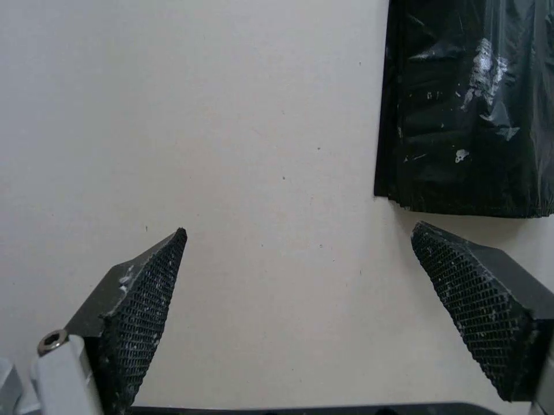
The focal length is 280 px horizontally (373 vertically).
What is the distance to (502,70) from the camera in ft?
1.251

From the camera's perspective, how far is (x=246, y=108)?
484mm

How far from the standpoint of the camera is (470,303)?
0.095 metres

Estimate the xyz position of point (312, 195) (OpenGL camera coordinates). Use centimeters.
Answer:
(6.4, 2.0, -50.4)

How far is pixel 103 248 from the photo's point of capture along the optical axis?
0.527m

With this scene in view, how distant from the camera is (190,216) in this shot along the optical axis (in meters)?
0.515

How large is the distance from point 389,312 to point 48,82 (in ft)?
2.263

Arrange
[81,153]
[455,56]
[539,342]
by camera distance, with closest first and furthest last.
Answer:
[539,342]
[455,56]
[81,153]

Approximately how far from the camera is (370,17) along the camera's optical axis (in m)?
0.458

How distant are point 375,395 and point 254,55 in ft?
1.767

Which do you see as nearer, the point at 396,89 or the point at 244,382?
the point at 396,89

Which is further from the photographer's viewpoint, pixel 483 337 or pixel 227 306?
pixel 227 306

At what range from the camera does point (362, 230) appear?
51.2cm

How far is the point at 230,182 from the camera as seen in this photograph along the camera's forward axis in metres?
0.504

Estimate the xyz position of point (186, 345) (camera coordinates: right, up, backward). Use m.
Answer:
(-0.177, -0.201, -0.552)

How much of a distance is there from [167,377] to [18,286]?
1.038 ft

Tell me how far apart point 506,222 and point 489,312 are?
539 mm

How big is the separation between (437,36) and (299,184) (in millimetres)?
269

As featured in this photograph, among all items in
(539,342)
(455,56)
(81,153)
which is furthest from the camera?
(81,153)

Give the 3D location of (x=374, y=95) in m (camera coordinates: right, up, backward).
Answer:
(0.166, 0.146, -0.475)

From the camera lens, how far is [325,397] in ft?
1.856

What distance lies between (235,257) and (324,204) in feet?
0.588

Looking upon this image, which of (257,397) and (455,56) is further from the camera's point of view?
(257,397)
